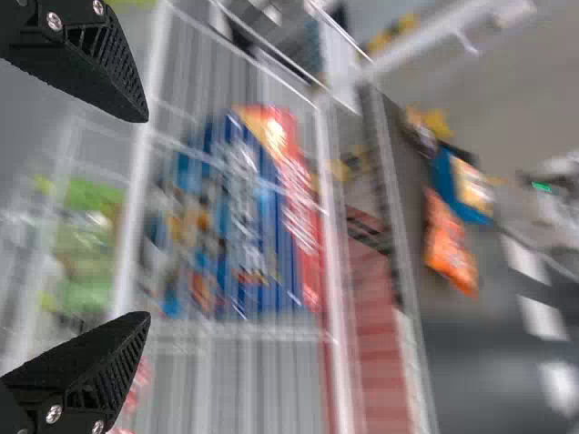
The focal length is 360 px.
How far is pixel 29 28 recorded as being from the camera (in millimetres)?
97

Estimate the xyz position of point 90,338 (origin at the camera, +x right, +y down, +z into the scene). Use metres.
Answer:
(-0.072, 0.044, 0.131)

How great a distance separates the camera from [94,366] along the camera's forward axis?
11.2cm

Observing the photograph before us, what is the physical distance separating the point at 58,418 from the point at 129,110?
11.0cm

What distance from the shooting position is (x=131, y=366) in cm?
13.4

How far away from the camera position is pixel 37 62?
0.11 metres

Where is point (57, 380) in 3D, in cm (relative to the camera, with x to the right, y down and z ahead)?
(-6.6, 4.7, 10.2)

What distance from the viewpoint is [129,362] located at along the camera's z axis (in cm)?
13.2

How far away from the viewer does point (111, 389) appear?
0.395 ft

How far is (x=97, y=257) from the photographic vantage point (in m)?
0.48

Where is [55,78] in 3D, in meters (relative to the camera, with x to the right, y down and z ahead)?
(-0.078, -0.046, 0.119)

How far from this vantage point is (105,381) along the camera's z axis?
0.12 meters

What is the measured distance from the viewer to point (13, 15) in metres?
0.09

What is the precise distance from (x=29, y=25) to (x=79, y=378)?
0.10m
